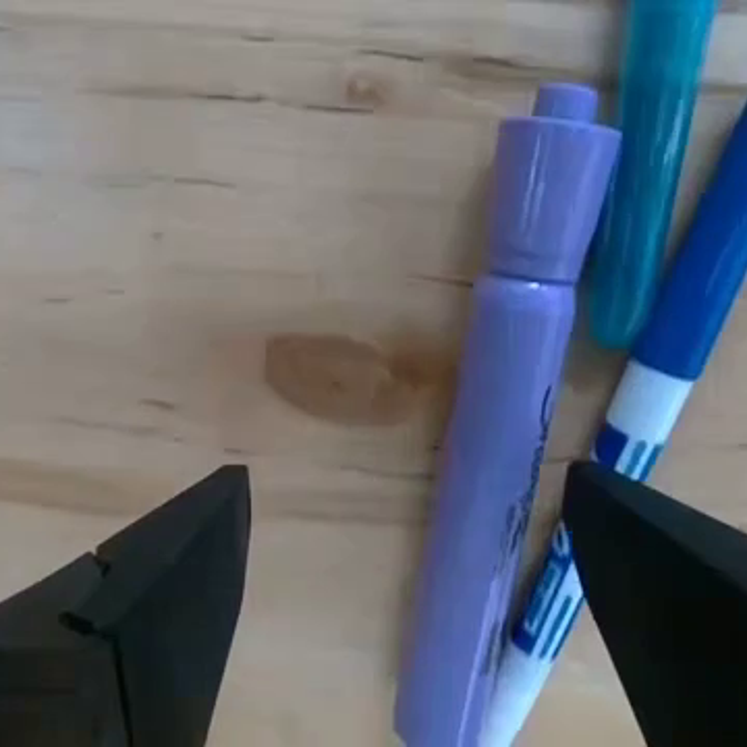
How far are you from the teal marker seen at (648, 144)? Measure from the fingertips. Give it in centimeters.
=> 6.5
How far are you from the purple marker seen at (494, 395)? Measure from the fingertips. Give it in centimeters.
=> 2.0
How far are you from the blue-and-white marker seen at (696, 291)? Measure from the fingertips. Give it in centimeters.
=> 5.6
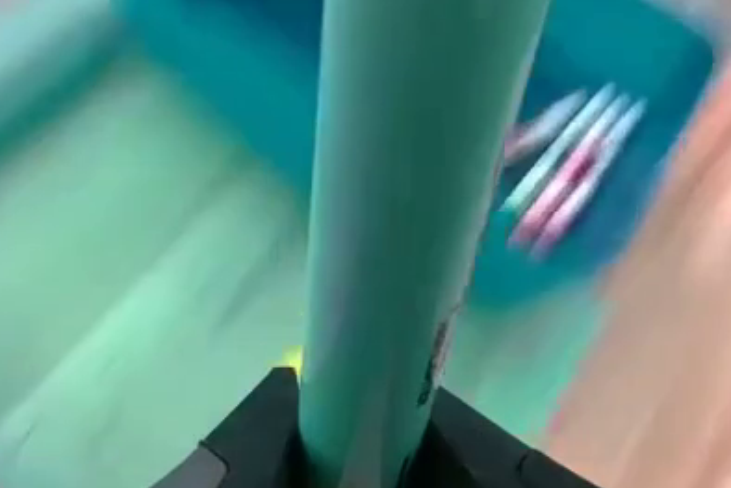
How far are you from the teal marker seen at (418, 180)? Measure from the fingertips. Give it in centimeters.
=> 6.2
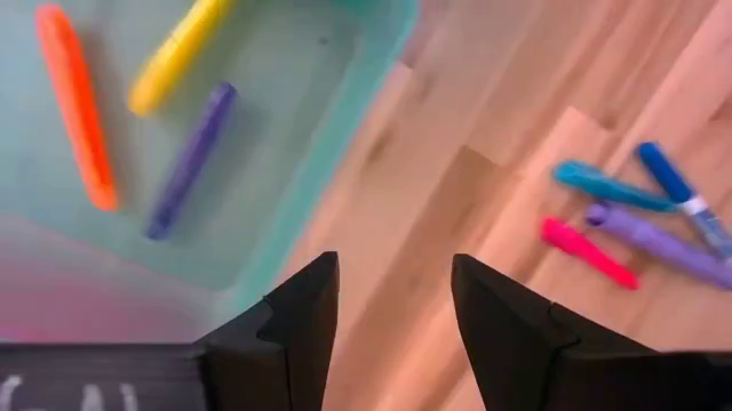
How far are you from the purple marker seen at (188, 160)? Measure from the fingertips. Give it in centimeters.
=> 12.7
